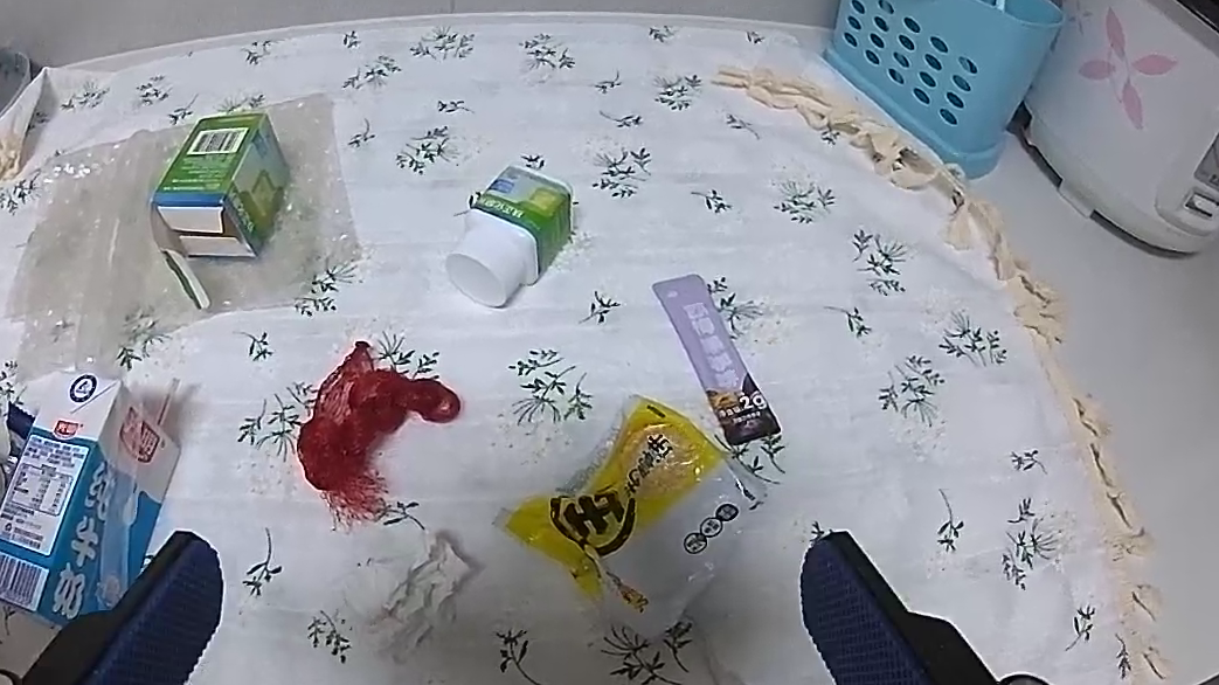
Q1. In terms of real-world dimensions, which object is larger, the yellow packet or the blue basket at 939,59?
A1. The blue basket

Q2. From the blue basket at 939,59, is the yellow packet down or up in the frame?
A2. Down

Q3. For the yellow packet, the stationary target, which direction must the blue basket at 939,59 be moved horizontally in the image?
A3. Left

